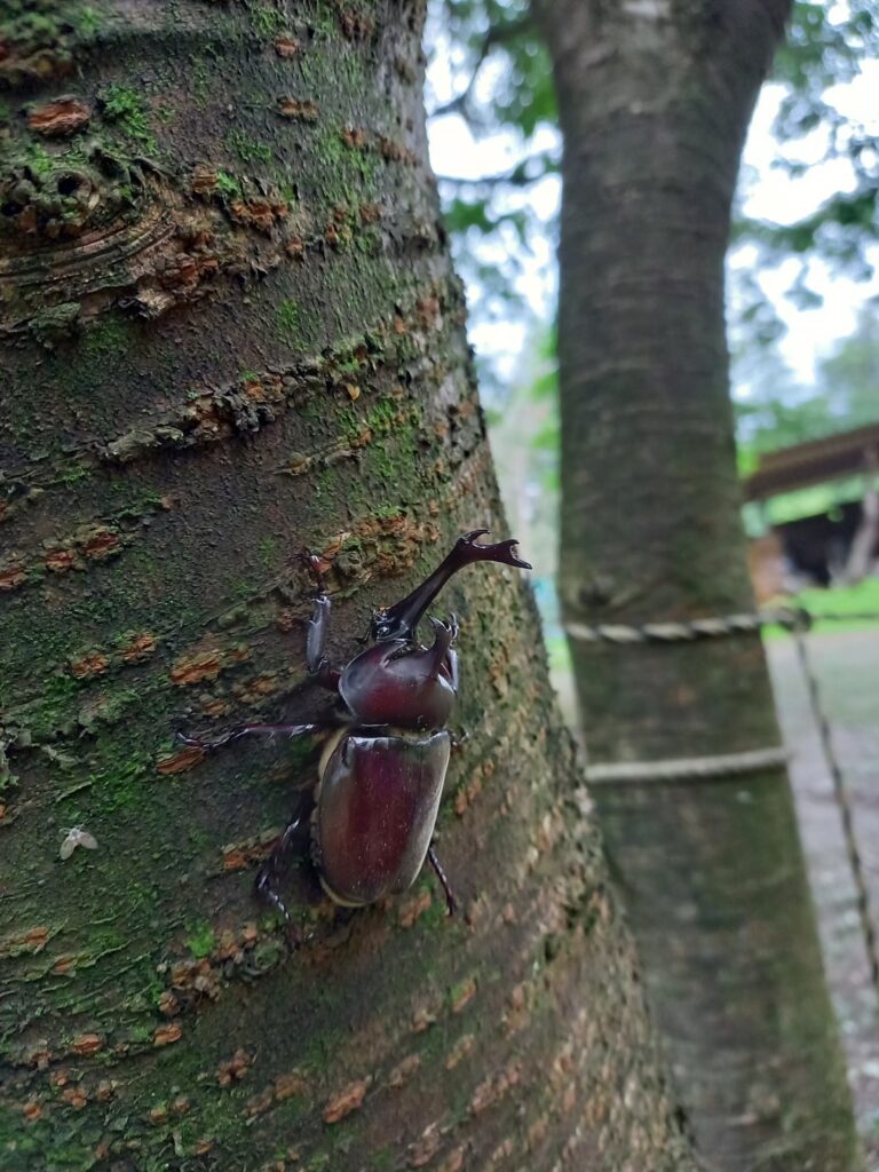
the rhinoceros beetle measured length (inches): 2.8
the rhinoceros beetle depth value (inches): 8.9
